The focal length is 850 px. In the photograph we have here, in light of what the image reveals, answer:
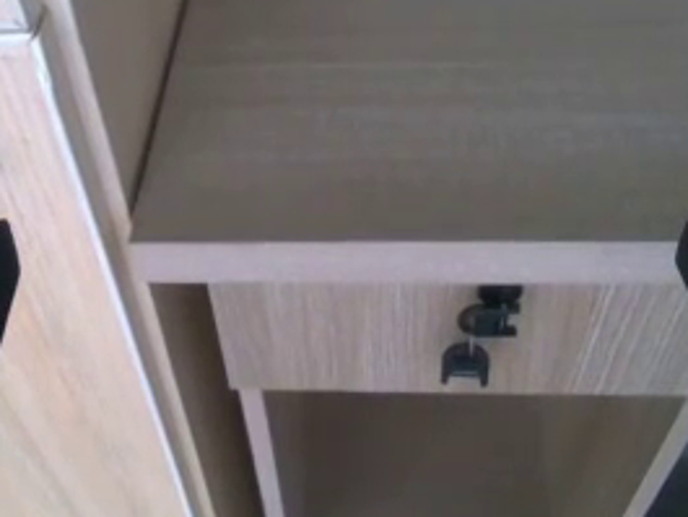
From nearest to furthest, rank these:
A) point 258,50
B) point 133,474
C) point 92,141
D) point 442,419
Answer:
1. point 92,141
2. point 258,50
3. point 133,474
4. point 442,419

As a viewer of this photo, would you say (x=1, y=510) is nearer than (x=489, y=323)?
No

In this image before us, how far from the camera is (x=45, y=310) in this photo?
1.434 ft

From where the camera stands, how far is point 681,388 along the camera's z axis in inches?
19.63

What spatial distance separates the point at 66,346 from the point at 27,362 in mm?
36

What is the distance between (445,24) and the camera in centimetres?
49.6

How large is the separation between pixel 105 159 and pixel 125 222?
0.04 m

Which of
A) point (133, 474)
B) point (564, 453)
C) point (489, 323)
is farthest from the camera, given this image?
point (564, 453)

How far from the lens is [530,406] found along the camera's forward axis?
0.97m

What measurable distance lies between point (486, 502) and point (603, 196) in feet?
1.87

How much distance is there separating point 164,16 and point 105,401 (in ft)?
0.75

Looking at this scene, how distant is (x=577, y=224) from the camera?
39.4cm

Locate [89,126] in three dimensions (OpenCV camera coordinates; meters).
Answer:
(-0.110, -0.056, 0.360)

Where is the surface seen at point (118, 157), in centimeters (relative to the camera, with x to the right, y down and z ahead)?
(-10.3, -4.5, 38.2)

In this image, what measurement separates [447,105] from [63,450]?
33.9 cm

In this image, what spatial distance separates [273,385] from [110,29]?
22.6cm

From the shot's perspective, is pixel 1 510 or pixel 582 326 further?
pixel 1 510

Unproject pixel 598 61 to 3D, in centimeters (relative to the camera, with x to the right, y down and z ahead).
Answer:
(13.4, -10.4, 47.2)

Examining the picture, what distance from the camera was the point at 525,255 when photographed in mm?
391

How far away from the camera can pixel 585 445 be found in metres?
0.77

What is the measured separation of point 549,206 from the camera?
1.318ft

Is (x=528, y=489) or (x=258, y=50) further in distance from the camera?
(x=528, y=489)

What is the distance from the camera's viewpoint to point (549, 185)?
0.41 metres
